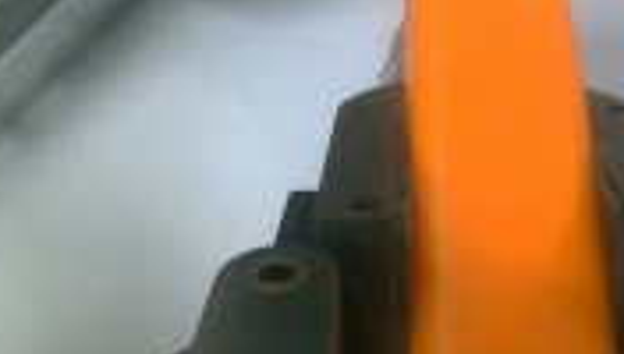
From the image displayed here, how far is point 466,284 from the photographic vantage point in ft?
0.249

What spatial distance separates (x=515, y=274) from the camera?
2.97 inches

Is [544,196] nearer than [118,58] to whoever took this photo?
Yes

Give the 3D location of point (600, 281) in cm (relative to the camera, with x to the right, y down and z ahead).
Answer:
(2.9, 1.1, 7.6)

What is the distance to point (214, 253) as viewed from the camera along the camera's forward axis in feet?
0.593

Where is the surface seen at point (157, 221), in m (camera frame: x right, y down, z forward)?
(-0.036, 0.010, 0.194)

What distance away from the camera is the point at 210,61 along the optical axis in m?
0.214

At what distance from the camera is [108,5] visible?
0.822ft

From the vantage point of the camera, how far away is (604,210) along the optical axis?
3.06 inches

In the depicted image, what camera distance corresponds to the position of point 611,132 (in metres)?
0.087

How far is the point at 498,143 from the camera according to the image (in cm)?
8.1

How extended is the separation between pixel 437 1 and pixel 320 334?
0.041 metres

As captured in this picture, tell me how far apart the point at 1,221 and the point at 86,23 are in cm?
6.8

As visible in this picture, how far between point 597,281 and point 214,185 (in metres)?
0.126

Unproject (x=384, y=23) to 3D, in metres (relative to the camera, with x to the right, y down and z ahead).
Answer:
(0.018, -0.039, 0.189)

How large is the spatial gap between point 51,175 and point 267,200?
74 millimetres

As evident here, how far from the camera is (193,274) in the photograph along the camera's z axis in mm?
181

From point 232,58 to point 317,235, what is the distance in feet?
0.465
